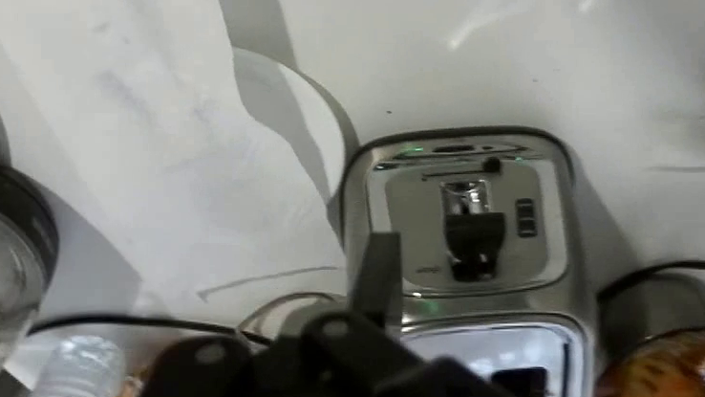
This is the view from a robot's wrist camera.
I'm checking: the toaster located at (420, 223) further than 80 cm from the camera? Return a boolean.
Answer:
false
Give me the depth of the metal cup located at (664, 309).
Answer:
57.3 cm
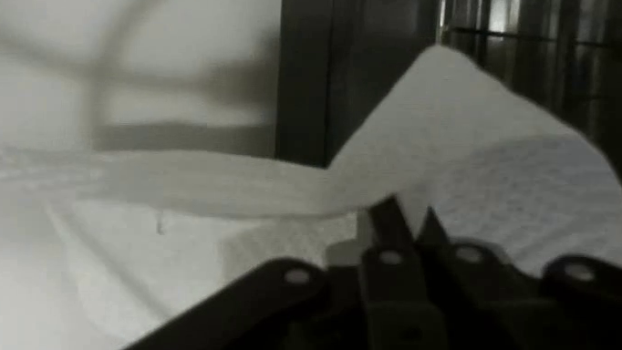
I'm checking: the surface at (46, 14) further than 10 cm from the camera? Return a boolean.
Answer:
true
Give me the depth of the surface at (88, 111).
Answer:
23.3 cm
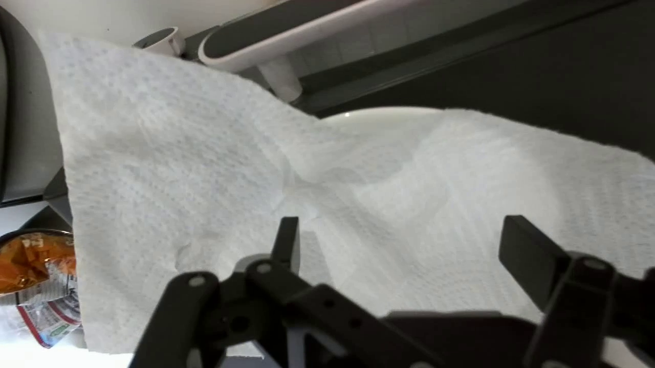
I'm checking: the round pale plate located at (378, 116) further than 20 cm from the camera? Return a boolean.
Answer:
false
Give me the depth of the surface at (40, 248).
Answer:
31.9 cm
